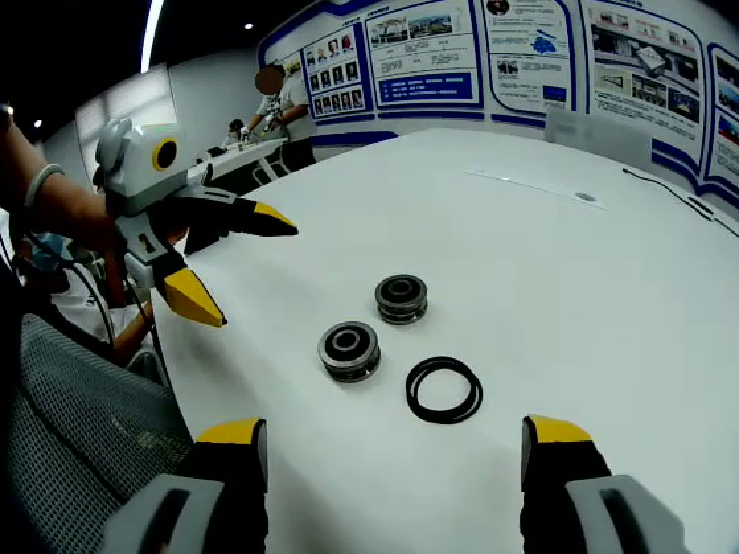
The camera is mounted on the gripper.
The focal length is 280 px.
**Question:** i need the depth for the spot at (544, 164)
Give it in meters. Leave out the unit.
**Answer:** 0.550

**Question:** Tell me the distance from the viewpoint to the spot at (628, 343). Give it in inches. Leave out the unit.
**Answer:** 5.9

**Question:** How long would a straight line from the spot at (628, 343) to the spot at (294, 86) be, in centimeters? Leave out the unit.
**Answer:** 247.8

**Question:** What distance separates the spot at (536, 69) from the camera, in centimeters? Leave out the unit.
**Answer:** 132.5

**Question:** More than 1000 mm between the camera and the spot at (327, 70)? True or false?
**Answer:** true

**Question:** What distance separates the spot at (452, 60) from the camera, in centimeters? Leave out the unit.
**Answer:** 171.9

